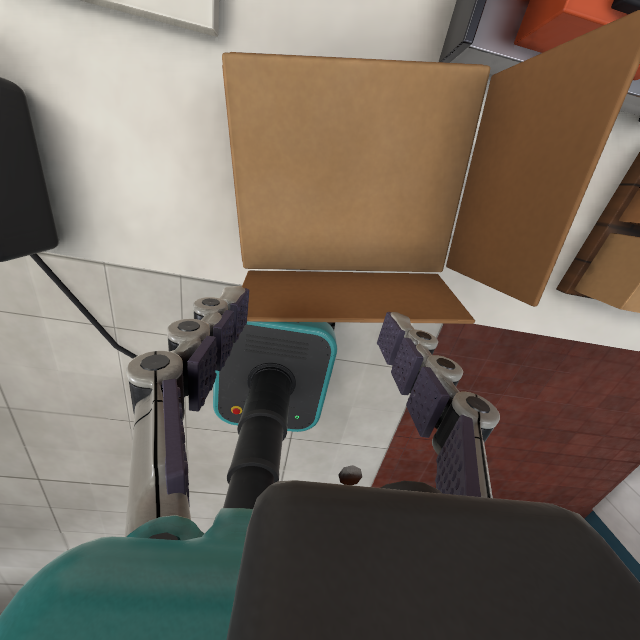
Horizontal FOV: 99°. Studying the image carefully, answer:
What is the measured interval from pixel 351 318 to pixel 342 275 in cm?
7.0

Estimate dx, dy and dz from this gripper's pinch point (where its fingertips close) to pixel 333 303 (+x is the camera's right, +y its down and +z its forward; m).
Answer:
(0.013, -0.018, 0.074)

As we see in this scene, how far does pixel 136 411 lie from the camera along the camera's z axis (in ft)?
0.25

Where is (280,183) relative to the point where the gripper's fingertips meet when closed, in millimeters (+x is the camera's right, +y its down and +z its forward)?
(-32, -121, 84)

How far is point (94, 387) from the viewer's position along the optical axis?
140.2 cm

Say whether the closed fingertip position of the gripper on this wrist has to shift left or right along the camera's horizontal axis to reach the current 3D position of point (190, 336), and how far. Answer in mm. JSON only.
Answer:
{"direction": "left", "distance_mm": 46}

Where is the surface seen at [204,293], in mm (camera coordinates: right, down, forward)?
(-504, -116, 1193)

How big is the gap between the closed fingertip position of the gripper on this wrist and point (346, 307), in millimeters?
75

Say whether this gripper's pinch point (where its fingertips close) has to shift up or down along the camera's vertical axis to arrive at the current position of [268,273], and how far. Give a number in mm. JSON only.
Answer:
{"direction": "up", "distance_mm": 49}

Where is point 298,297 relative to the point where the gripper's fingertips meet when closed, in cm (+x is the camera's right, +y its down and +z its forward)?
(-1.6, -2.3, 8.0)

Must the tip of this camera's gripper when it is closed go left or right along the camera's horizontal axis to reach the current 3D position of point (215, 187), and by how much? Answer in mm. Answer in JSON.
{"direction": "left", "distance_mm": 132}

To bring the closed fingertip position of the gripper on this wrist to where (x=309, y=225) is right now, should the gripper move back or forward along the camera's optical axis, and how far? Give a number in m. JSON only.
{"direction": "forward", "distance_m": 0.100}

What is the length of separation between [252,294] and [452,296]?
0.568 feet

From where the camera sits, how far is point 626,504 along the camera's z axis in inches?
73.19

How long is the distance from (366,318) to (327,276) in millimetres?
72

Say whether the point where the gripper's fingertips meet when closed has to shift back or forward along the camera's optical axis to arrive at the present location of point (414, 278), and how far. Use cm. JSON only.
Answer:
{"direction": "forward", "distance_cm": 11.4}

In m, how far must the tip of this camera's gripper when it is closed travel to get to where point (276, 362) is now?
0.96

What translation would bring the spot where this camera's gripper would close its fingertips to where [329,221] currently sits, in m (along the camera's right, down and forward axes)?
(0.010, -0.094, 0.099)

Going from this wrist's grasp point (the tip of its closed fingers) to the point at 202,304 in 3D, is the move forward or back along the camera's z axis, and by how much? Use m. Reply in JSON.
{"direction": "back", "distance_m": 0.026}

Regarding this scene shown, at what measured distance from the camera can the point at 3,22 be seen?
276 mm
